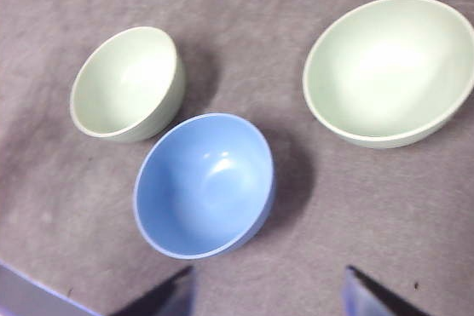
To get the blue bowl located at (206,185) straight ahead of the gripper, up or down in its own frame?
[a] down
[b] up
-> a
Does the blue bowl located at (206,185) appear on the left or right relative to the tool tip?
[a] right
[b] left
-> b
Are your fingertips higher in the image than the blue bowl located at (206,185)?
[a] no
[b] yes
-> a
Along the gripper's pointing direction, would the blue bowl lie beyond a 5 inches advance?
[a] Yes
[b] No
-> a
